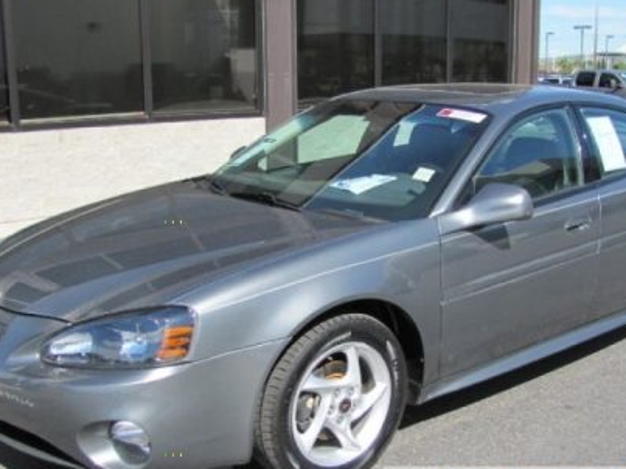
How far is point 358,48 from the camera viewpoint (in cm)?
1245

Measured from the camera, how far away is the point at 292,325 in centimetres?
330

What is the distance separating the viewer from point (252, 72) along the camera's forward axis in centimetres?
1140

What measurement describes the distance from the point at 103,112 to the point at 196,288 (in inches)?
283

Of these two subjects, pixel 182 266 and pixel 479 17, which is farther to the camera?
pixel 479 17

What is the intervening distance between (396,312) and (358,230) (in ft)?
1.22

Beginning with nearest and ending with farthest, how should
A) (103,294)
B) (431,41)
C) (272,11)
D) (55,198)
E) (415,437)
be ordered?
1. (103,294)
2. (415,437)
3. (55,198)
4. (272,11)
5. (431,41)

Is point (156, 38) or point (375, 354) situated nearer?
point (375, 354)

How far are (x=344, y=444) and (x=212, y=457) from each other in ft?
2.04

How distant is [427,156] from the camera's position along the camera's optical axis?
4.22m

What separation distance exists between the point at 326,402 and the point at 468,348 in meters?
0.78

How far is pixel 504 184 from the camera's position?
4040mm

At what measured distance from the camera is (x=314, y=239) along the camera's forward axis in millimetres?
3612

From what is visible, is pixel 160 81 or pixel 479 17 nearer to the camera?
pixel 160 81

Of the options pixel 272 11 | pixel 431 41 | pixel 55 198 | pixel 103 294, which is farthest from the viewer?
pixel 431 41

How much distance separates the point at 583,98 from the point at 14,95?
245 inches

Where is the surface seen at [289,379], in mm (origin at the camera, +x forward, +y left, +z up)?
(3309, 85, -529)

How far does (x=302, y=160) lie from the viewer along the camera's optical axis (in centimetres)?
465

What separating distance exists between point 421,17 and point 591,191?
9141 mm

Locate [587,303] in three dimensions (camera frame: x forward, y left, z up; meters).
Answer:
(4.58, -1.40, -0.35)

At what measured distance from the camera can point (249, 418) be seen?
325cm

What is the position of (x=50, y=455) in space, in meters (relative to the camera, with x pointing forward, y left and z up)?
(3.24, 0.93, -0.79)

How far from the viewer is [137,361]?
3.11 meters
